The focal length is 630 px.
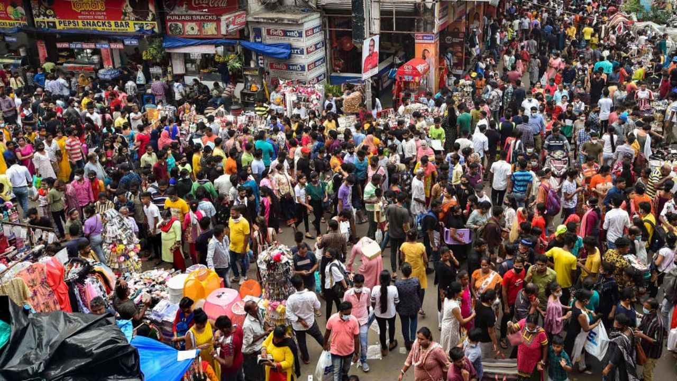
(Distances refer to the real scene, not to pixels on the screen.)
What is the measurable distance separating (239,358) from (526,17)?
23183 mm

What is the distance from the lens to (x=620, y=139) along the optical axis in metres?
12.6

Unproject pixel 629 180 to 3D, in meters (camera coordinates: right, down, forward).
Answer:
(5.20, -0.18, 11.25)

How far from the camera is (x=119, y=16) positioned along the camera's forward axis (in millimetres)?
19984

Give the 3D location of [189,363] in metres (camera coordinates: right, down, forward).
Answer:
(-1.50, 1.73, 6.31)

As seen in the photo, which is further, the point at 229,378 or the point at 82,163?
the point at 82,163

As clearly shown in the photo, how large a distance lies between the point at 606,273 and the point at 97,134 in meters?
12.1

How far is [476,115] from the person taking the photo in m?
14.7

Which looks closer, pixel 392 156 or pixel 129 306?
pixel 129 306

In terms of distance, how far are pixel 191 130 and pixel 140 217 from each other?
15.6ft

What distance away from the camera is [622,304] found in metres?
7.44

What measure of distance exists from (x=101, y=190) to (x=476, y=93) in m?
10.8

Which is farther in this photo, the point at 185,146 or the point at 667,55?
the point at 667,55

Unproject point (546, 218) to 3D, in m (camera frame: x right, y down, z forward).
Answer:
(3.44, 0.46, 10.41)

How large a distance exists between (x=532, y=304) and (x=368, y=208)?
368 centimetres

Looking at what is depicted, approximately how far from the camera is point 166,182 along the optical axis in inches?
430

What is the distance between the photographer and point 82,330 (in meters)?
5.79

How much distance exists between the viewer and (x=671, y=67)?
1750cm

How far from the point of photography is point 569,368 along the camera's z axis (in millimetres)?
6996

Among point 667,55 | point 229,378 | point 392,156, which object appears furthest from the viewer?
point 667,55

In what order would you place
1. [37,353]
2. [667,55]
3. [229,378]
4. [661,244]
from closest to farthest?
[37,353] → [229,378] → [661,244] → [667,55]

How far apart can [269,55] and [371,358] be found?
1214cm

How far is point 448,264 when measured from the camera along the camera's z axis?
8.48m
